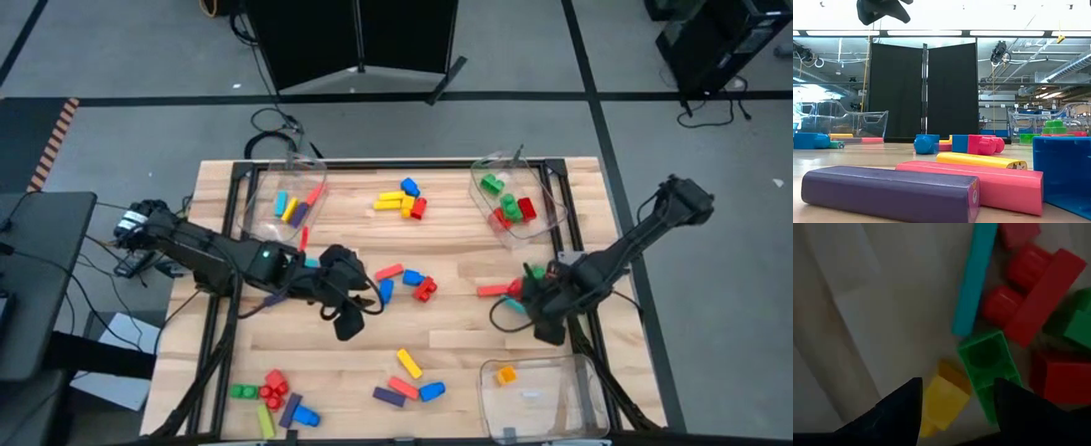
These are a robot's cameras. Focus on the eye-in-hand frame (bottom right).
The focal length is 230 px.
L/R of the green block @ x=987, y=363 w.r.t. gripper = right
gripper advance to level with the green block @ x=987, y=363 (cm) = 6.2
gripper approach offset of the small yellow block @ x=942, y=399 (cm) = 4.7
